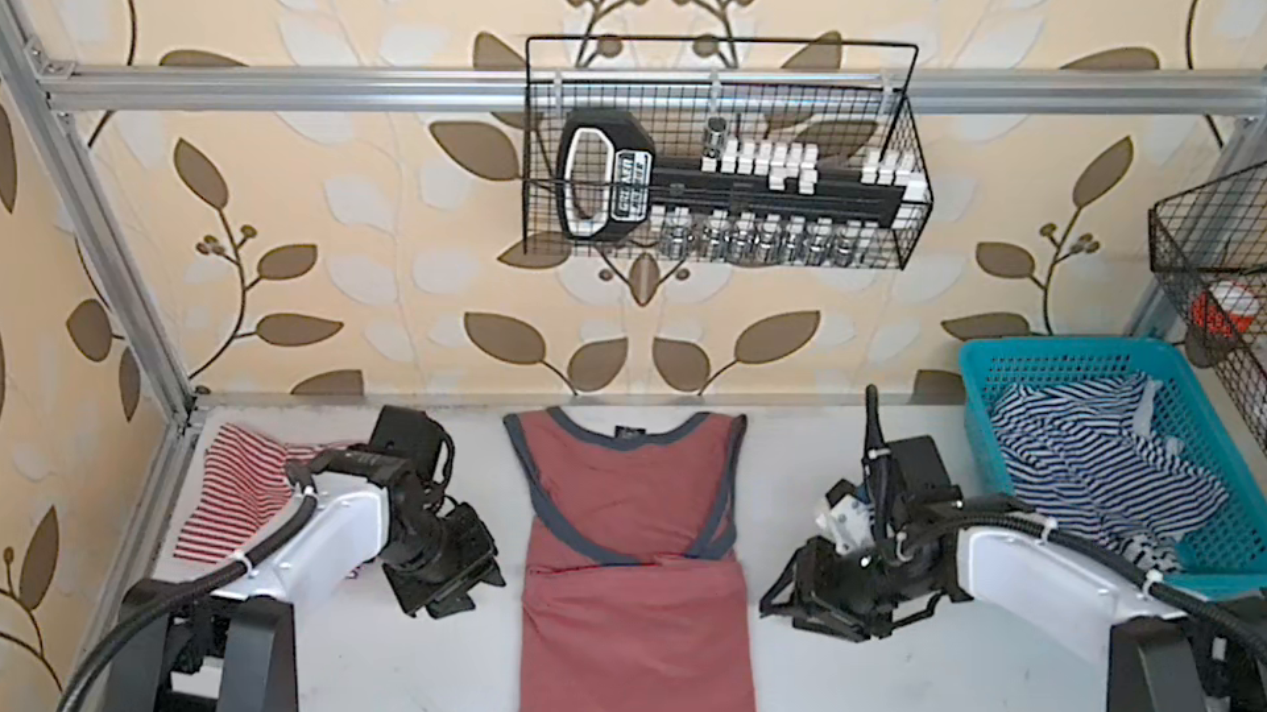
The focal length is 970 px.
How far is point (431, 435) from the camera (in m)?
0.831
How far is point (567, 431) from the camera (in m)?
1.189
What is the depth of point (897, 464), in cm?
80.3
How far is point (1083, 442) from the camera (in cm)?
112.9
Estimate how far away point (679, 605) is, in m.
1.022
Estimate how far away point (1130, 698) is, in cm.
52.6
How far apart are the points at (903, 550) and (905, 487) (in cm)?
7.9
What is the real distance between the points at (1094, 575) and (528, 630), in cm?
55.6
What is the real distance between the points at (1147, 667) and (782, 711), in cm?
48.1
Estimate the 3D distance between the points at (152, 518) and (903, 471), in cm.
87.1
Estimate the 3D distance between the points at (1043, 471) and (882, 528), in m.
0.402
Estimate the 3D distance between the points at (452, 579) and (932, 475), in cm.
42.0
